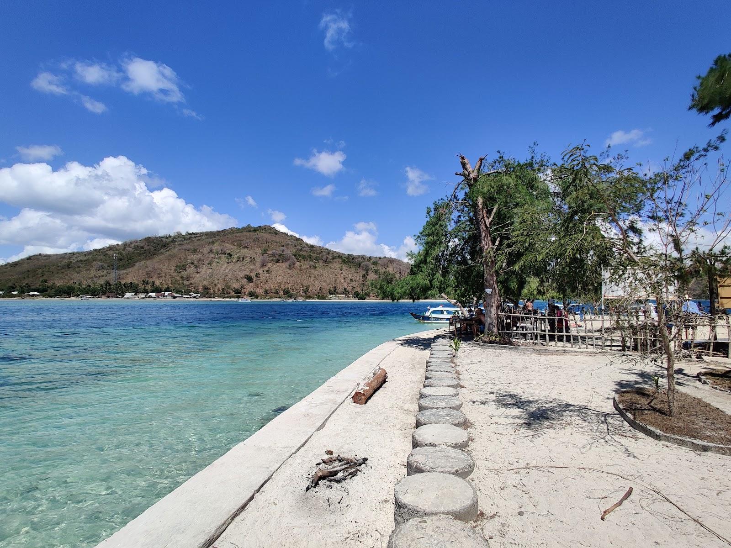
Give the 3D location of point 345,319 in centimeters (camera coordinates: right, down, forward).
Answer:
(-220, 509, 3925)

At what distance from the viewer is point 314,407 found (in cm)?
638

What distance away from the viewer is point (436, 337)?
17641 millimetres

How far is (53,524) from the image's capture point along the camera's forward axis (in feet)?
13.0

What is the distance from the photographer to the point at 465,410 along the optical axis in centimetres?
610

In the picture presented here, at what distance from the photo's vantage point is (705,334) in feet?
56.0

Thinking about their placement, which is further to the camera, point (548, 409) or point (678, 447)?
point (548, 409)

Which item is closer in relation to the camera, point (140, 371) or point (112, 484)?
point (112, 484)

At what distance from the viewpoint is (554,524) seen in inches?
117

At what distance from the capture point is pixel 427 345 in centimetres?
1516

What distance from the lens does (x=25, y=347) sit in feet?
59.5

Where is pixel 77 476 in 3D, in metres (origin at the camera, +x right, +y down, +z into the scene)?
(-4.02, 2.84, 4.95)

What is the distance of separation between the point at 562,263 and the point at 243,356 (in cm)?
1288

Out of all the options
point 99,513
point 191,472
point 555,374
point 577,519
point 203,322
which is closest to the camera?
point 577,519

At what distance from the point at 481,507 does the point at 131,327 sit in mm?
32069

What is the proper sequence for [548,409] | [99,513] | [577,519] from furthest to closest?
[548,409], [99,513], [577,519]

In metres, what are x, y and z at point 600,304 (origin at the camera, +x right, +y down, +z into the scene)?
(4.79, 0.63, 7.23)

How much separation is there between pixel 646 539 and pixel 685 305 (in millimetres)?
3336

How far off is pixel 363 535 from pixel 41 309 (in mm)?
66101

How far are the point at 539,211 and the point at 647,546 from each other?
15.9ft

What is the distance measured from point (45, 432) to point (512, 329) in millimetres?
13318

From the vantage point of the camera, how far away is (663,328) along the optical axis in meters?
4.58

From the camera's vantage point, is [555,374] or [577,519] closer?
[577,519]
